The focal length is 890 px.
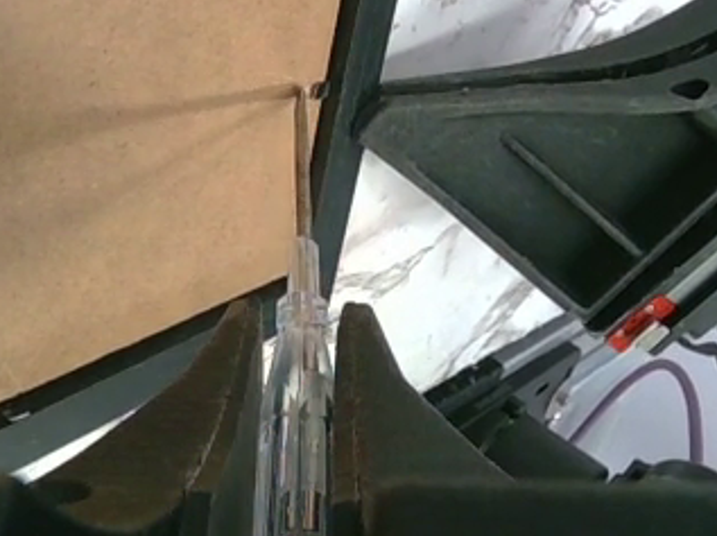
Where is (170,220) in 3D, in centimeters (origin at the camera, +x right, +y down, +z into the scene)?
(-4.1, -1.1, 19.3)

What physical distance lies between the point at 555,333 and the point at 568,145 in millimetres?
291

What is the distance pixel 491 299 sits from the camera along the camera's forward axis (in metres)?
0.398

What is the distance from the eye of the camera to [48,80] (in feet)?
0.493

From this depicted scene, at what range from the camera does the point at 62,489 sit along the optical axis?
0.241 ft

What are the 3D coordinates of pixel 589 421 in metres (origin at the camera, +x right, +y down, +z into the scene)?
(0.162, 0.108, 0.635)

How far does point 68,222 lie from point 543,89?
0.119m

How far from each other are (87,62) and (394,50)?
0.107 m

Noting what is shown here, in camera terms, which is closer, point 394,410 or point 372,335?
point 394,410

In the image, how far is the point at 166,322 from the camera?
0.690 feet

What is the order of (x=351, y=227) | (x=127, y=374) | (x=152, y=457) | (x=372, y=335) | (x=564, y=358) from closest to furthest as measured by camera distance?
(x=152, y=457) < (x=372, y=335) < (x=127, y=374) < (x=351, y=227) < (x=564, y=358)

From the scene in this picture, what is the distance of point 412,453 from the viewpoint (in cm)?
8.5

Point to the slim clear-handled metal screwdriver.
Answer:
(292, 426)

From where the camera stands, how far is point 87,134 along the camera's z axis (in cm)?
16.3

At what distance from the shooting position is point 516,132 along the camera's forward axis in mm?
222

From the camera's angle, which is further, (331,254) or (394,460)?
(331,254)

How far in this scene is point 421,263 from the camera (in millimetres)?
326

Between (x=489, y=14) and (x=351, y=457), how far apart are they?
0.215m
